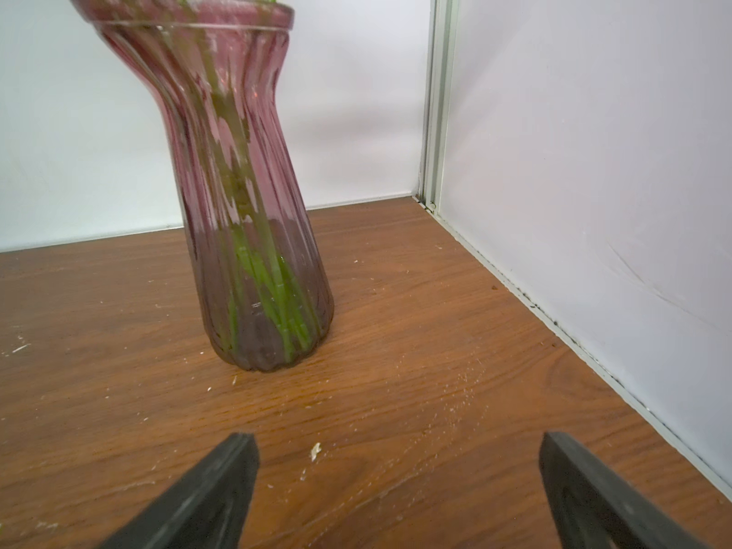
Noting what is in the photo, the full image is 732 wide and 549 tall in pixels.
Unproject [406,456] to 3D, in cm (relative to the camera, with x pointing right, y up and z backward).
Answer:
(2.7, -11.1, -20.0)

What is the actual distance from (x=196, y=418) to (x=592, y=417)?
28.7cm

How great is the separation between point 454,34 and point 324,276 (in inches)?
16.02

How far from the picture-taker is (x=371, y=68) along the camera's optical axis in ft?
1.490

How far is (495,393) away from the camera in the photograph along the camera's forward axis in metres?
0.235

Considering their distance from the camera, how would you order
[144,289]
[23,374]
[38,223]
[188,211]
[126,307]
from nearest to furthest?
[188,211] → [23,374] → [126,307] → [144,289] → [38,223]

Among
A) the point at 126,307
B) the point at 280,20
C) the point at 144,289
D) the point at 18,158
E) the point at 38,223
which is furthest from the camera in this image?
the point at 38,223

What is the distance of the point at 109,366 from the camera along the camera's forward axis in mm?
275

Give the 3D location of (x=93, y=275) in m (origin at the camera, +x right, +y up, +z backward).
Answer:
(-0.334, -0.001, -0.393)

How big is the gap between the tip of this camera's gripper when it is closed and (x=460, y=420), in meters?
0.146

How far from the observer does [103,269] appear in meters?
0.403

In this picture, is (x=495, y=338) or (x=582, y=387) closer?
(x=582, y=387)

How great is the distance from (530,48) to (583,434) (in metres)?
0.355

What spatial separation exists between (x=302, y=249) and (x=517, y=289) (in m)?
0.308

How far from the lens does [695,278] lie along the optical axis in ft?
0.704

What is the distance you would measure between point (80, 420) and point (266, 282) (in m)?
0.167

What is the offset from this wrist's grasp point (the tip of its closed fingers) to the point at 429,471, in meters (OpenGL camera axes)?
(0.035, -0.065, -0.097)

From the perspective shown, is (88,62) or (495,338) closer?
(495,338)

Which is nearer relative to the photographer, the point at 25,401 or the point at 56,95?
the point at 25,401

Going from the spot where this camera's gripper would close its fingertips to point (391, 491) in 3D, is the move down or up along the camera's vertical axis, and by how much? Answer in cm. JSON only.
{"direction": "down", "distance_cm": 7.1}

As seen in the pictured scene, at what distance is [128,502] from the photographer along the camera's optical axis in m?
0.188

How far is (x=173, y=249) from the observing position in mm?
442

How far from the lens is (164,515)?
74 mm

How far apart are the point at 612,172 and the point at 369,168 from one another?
34.9 centimetres

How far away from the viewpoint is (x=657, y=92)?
0.223 meters

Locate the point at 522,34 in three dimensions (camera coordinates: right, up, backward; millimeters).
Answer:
(174, 248, -333)

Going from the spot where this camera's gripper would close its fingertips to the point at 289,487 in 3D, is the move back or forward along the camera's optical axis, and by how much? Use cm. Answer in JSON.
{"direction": "forward", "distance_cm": 9.4}
